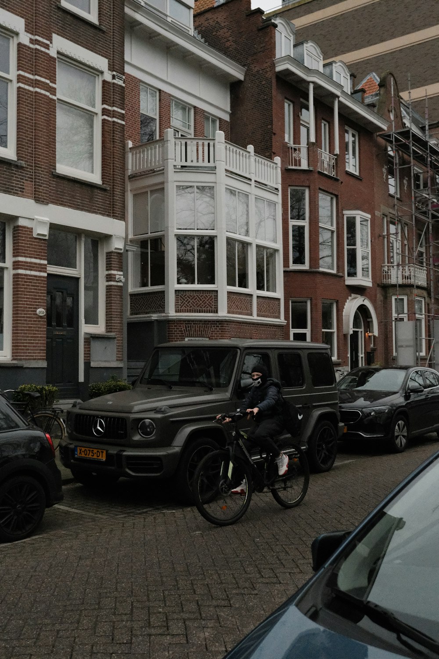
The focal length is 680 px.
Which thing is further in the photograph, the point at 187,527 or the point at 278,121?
the point at 278,121

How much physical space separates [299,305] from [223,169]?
6675 mm

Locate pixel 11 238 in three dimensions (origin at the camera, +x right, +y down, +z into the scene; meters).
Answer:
(-4.31, -1.89, 14.06)

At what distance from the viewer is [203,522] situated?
23.2 ft

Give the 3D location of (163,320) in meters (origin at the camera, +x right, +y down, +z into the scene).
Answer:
(-1.50, -0.25, 18.03)

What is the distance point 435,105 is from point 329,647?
3943cm

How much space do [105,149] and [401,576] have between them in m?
15.2

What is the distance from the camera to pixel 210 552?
589 centimetres

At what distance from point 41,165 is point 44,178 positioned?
270mm

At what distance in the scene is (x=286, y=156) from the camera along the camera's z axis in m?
23.0

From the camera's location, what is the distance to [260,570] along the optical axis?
532 centimetres

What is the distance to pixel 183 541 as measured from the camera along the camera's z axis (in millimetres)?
6281

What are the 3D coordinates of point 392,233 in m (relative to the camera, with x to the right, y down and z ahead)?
(7.36, -4.07, 28.89)

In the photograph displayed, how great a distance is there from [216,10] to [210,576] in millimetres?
23224

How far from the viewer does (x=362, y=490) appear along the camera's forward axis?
28.5ft

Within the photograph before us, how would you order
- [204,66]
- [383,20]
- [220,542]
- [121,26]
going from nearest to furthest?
[220,542], [121,26], [204,66], [383,20]

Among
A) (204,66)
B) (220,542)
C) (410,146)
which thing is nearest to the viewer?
(220,542)

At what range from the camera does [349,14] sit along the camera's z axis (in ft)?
129

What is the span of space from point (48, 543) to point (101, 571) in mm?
1170

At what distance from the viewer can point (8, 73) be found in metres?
14.0

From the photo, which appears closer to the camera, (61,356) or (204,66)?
(61,356)

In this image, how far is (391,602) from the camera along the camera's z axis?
1984 mm
